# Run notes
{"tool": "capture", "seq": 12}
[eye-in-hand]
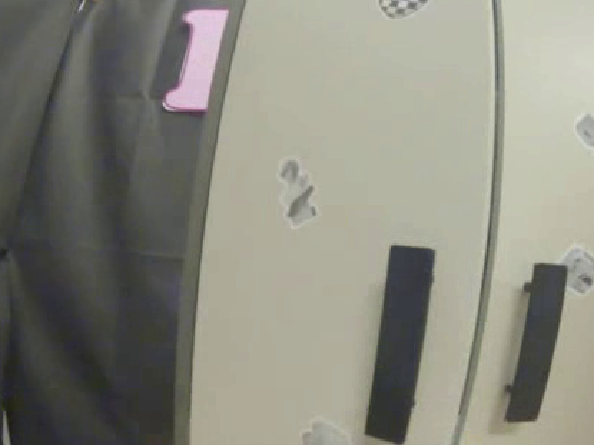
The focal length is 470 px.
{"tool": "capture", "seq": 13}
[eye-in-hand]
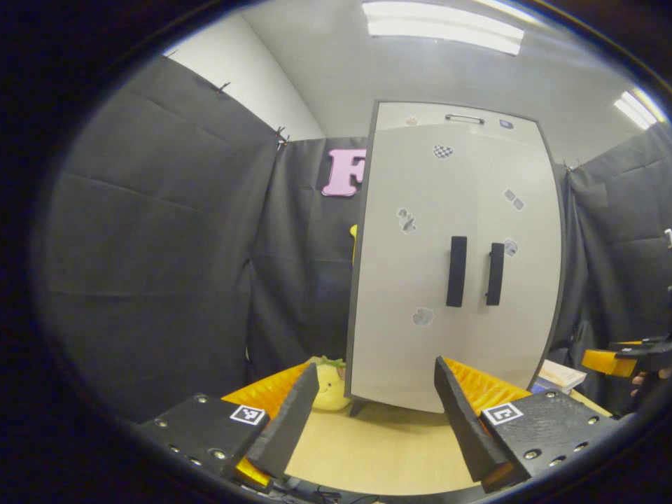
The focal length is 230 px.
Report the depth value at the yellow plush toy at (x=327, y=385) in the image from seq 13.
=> Approx. 66.0 cm
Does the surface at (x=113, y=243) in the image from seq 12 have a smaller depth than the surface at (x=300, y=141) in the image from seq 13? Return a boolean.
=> True
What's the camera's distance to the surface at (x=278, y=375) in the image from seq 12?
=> Approx. 41.4 cm
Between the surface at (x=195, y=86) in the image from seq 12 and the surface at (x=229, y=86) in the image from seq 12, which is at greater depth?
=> The surface at (x=195, y=86) in the image from seq 12
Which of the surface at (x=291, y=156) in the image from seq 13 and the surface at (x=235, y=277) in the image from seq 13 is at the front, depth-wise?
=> The surface at (x=235, y=277) in the image from seq 13
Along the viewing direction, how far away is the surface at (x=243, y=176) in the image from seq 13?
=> Approx. 113.1 cm
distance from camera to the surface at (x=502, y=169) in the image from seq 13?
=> Approx. 42.0 cm
